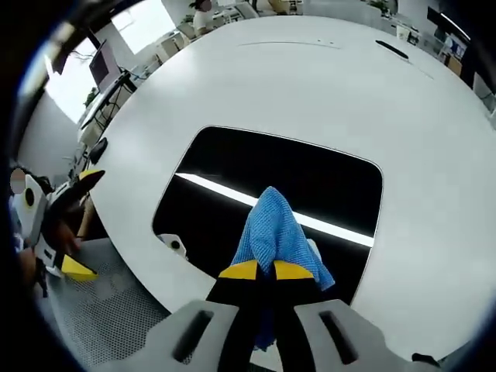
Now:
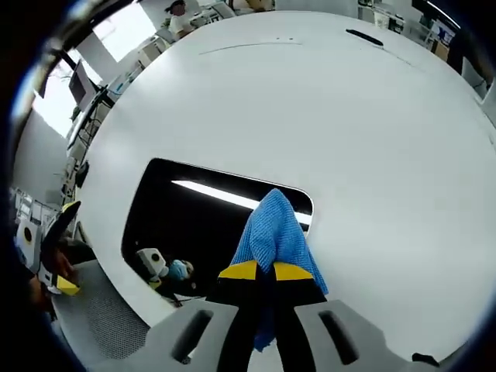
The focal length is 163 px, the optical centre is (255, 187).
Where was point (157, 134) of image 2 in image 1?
[207, 107]
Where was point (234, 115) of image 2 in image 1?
[297, 97]
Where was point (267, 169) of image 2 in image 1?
[339, 144]
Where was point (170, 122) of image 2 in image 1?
[222, 97]
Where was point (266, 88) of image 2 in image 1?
[322, 81]
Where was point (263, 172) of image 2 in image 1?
[336, 146]
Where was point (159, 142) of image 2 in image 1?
[211, 114]
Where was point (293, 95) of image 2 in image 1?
[346, 90]
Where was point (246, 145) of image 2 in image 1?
[315, 122]
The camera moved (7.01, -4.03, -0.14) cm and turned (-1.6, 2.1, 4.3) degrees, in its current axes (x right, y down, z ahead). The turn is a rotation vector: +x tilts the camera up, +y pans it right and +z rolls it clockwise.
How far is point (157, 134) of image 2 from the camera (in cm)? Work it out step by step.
Match in image 1: (207, 107)
Lens distortion: too large to triangulate
Depth by eye ≈ 23.2 cm
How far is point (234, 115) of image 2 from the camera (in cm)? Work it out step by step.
Match in image 1: (297, 97)
Lens distortion: too large to triangulate
Depth by eye ≈ 19.9 cm
